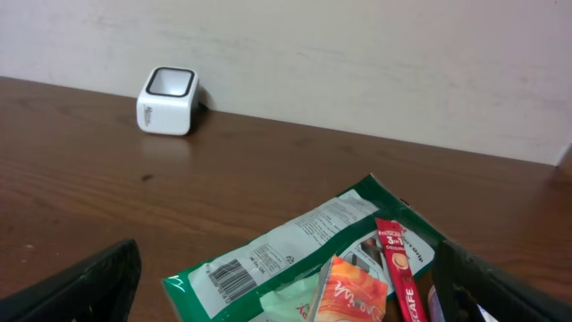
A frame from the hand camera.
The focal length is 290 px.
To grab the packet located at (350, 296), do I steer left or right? Right
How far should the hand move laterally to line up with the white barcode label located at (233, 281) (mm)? 45 mm to the left
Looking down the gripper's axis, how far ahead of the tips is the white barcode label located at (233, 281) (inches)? Approx. 4.6 in
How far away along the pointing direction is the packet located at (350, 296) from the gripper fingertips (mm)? Approx. 76 mm
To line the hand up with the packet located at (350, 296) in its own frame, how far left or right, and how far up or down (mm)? 48 mm to the right; 103 mm down
